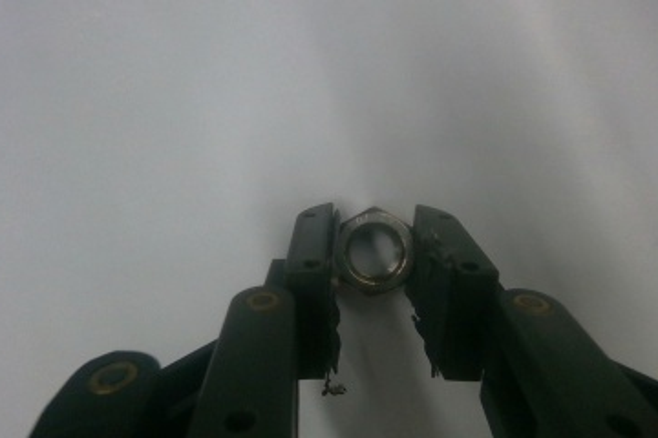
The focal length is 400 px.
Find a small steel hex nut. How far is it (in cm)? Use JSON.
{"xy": [373, 221], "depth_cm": 9.1}
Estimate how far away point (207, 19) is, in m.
0.117
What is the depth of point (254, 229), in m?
0.113
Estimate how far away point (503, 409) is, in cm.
6.8
